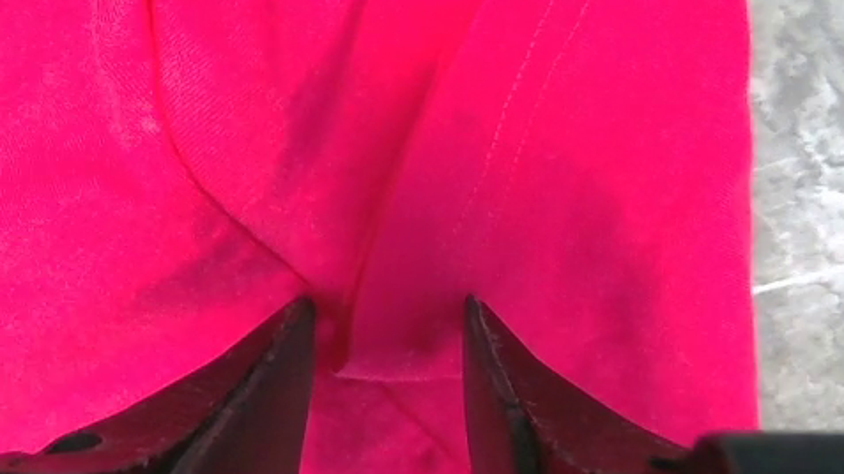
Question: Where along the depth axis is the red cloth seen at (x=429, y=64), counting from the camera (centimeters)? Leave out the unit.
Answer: 12.5

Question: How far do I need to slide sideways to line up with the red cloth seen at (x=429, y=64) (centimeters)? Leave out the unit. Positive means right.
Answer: 0.8

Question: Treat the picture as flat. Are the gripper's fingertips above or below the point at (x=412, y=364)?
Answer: above

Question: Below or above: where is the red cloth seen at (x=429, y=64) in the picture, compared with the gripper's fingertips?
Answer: above

